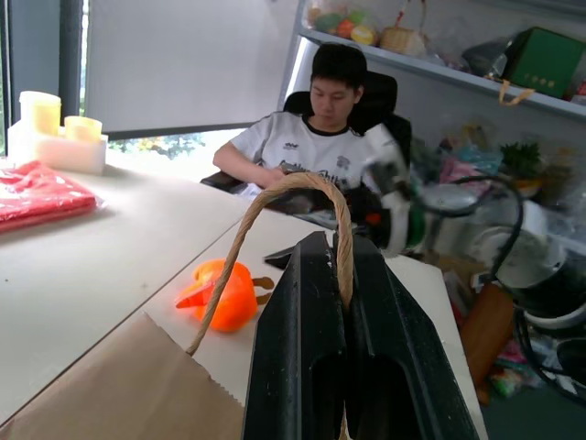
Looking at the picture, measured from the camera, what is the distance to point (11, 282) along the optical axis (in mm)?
377

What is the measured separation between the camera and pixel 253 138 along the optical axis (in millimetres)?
1194

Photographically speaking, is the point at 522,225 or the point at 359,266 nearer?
the point at 359,266

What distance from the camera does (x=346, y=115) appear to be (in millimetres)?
1135

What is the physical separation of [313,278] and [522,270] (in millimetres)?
329

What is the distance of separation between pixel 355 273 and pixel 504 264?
0.314 metres

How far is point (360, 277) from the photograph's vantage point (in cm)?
7.0

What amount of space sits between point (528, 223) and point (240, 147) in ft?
3.307

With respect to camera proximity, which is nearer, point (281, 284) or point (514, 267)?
point (281, 284)

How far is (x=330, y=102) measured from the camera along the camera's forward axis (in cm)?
107.8

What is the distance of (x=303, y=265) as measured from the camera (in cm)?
7.4

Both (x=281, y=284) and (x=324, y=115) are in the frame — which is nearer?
(x=281, y=284)

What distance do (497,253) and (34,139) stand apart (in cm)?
71.3

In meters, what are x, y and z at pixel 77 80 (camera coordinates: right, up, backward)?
(-0.566, 0.370, -0.937)

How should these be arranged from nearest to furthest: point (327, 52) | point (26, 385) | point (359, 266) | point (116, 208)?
point (359, 266) → point (26, 385) → point (116, 208) → point (327, 52)

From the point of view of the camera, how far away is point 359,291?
67 millimetres

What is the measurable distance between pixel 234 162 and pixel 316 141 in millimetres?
271

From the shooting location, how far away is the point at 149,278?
44.9 cm

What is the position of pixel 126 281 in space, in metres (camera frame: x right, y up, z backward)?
(-0.200, -0.073, -0.432)

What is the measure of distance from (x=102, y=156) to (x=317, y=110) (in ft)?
2.140

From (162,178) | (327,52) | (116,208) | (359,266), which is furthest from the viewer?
(327,52)

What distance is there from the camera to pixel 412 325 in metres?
0.064

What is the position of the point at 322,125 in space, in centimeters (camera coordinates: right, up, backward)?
(9.4, 30.4, -114.5)
